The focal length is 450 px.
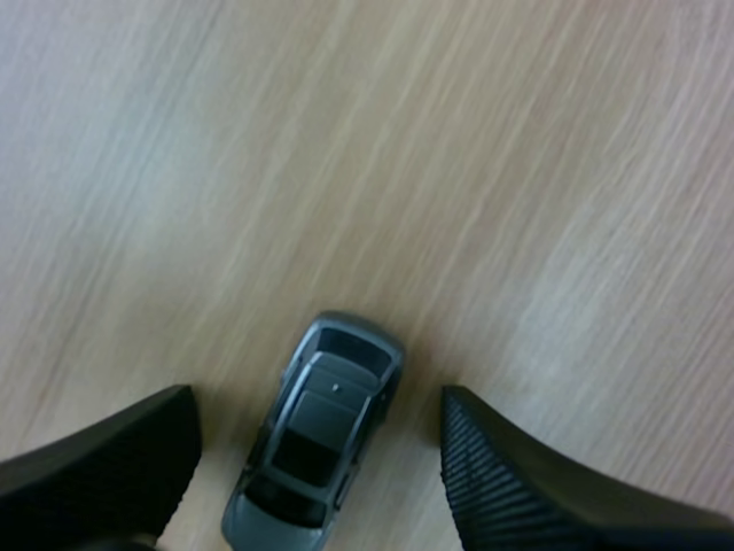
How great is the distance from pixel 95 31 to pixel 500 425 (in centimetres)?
14.0

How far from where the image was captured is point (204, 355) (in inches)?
5.03

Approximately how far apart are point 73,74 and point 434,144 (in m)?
0.098

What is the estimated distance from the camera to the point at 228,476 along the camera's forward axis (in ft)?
0.433

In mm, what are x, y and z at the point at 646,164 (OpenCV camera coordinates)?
(77, -32, 122)

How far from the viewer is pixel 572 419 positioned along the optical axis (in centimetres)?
13.1

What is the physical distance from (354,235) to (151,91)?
6.7 centimetres

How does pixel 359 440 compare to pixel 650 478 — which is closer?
pixel 359 440

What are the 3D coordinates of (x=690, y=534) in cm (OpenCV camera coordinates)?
(3.8, 3.0, 5.2)

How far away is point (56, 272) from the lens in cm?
12.4

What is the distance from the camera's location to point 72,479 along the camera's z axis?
0.071 meters

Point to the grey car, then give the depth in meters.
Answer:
[315, 441], 0.111 meters

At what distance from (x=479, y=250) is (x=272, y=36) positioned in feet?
0.264

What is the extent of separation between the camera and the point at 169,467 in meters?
0.103

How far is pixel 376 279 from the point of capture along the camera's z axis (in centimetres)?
12.5

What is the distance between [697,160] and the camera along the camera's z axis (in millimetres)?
122
